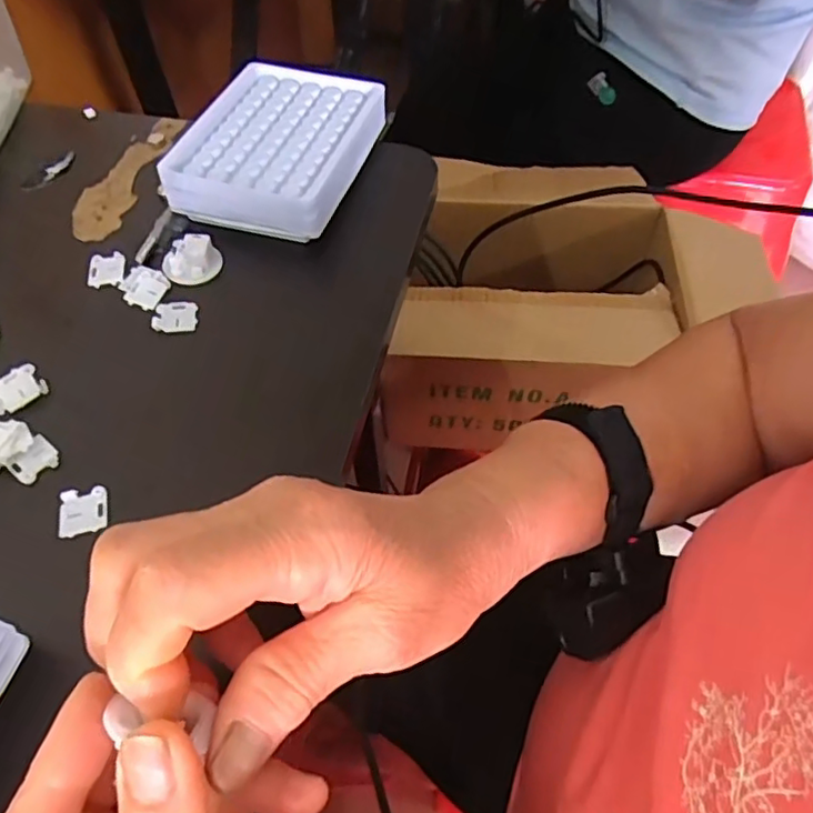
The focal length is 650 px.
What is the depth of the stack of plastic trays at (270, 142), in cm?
41.0
